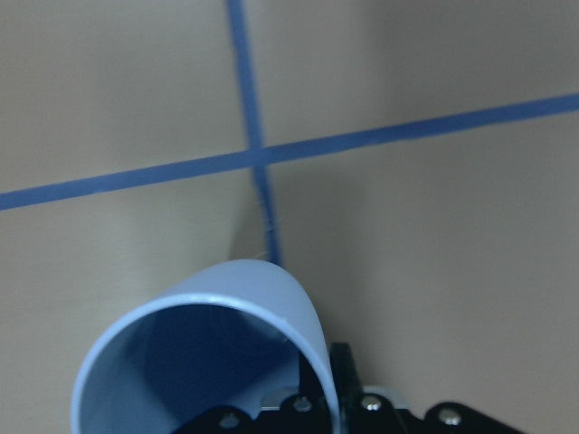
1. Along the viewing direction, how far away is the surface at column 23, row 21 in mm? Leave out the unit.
240
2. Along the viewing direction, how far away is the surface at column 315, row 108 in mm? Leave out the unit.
246
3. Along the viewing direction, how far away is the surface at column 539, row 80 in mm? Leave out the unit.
243
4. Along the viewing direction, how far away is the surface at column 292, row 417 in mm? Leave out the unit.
108
